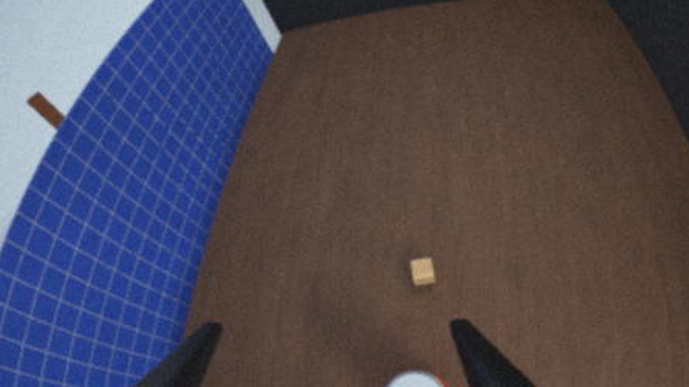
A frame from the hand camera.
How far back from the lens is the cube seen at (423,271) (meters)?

~0.487 meters

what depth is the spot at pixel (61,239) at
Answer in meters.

~0.445 meters

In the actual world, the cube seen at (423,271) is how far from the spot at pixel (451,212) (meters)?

~0.115 meters

